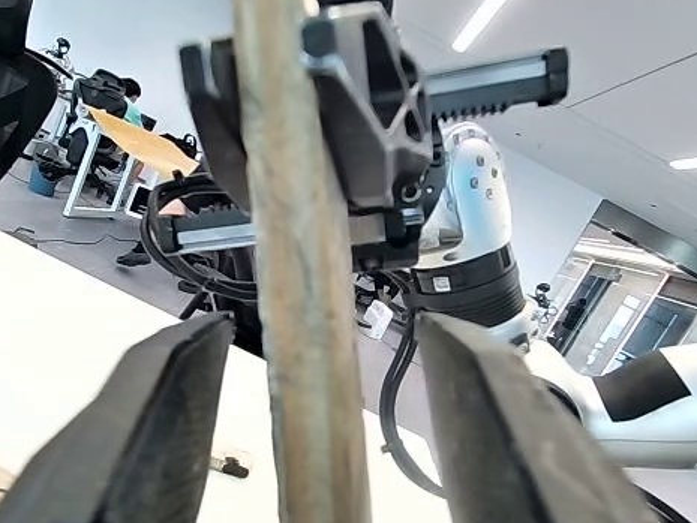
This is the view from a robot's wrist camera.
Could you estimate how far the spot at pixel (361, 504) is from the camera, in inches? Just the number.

3.1

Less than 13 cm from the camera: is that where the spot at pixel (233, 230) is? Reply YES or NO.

NO

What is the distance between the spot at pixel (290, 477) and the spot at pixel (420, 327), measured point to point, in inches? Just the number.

1.6

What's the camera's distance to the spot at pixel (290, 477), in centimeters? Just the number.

7.6

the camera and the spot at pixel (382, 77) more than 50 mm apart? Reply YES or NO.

YES

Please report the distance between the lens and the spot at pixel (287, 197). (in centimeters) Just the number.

8.3

